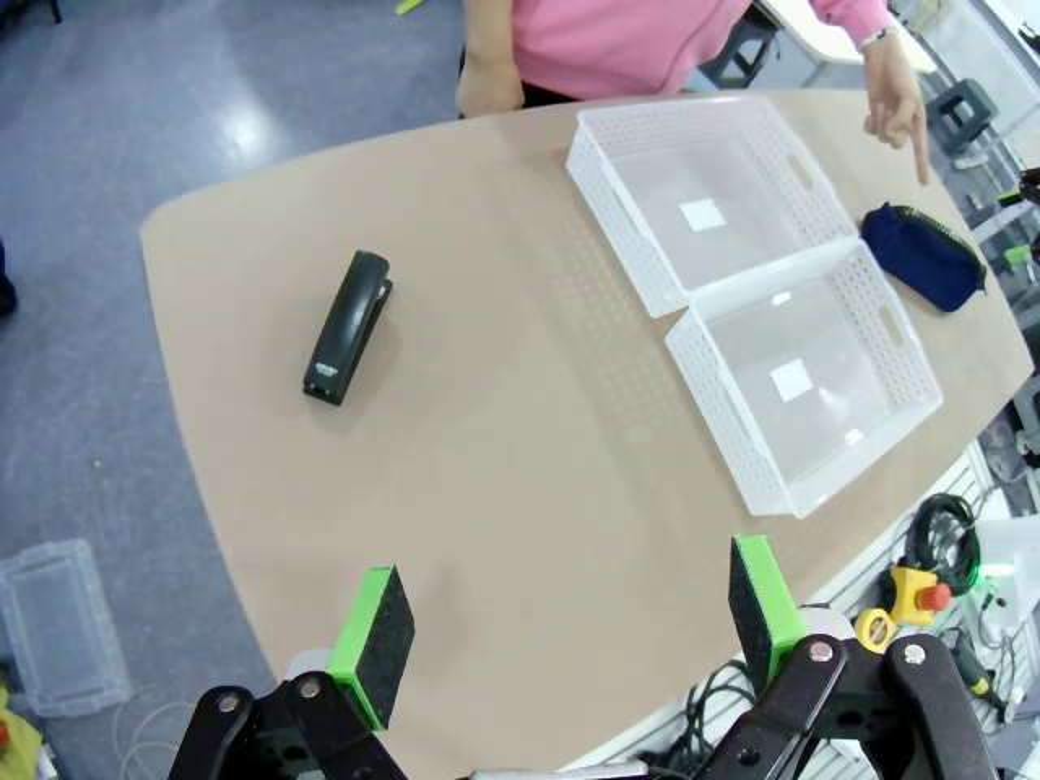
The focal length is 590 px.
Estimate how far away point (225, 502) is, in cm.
41.5
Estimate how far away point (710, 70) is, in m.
1.863
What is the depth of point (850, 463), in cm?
51.3
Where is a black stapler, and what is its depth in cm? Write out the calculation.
Location: (366, 288)
Opposite edges: (317, 397), (379, 257)
Size in pixels = sqrt((379 - 317)**2 + (397 - 257)**2) = 153 px
Real size ~ 11.9 cm
Depth = focal length * real size / size in pixels = 590 * 11.9 / 153 = 45.9 cm
